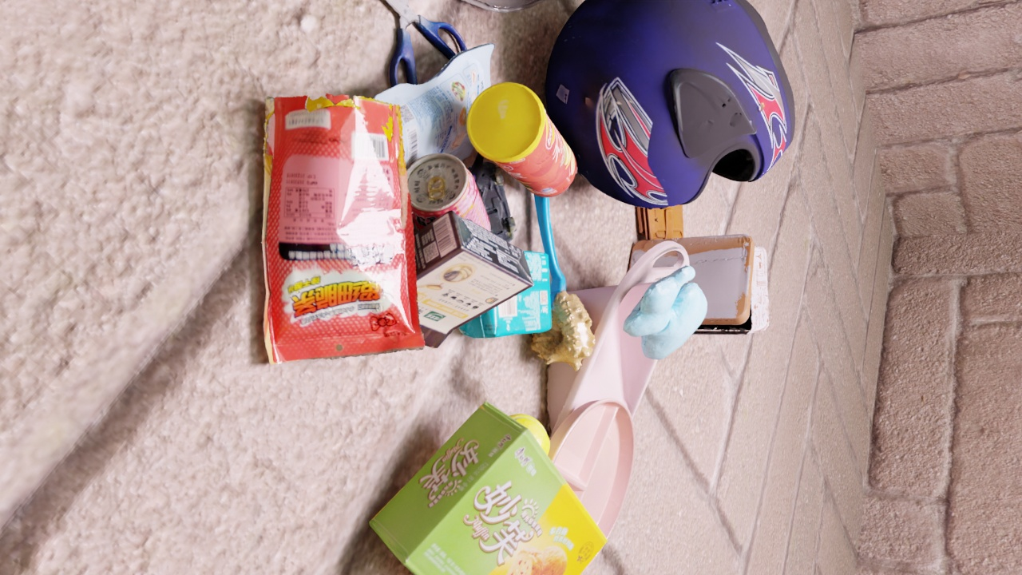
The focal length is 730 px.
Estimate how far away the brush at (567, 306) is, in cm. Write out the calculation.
Edges: (549, 199), (546, 363)
Actual size parallel to the image plane: about 19.2 cm
Size in the image = sqrt((549 - 546)^2 + (363 - 199)^2) = 164 px
Distance from the camera = focal length * actual size / size in the image = 730 * 19.2 / 164 = 85.5 cm
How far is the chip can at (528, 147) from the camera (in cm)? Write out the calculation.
Edges: (485, 89), (552, 197)
Actual size parallel to the image plane: about 13.0 cm
Size in the image = sqrt((552 - 485)^2 + (197 - 89)^2) = 127 px
Distance from the camera = focal length * actual size / size in the image = 730 * 13.0 / 127 = 74.7 cm
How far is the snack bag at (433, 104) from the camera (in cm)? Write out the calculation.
Edges: (379, 101), (493, 45)
Actual size parallel to the image plane: about 12.3 cm
Size in the image = sqrt((493 - 379)^2 + (101 - 45)^2) = 127 px
Distance from the camera = focal length * actual size / size in the image = 730 * 12.3 / 127 = 70.7 cm
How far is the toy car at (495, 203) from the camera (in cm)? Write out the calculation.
Edges: (479, 156), (509, 241)
Actual size parallel to the image plane: about 9.5 cm
Size in the image = sqrt((509 - 479)^2 + (241 - 156)^2) = 90 px
Distance from the camera = focal length * actual size / size in the image = 730 * 9.5 / 90 = 77.1 cm
